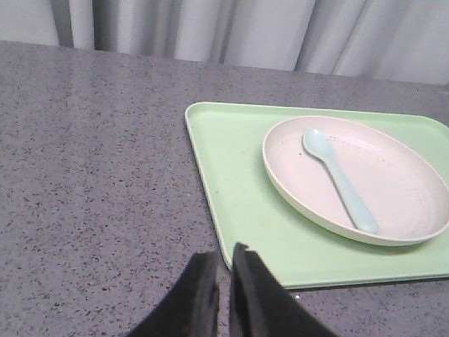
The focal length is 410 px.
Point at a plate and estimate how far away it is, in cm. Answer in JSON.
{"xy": [409, 201], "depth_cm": 43.6}
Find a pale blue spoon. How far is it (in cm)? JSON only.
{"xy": [316, 143], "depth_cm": 47.2}
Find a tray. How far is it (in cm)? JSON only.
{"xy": [306, 256], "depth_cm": 35.2}
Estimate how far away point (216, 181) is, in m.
0.41
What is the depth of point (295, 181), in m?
0.42
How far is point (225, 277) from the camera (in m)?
0.33
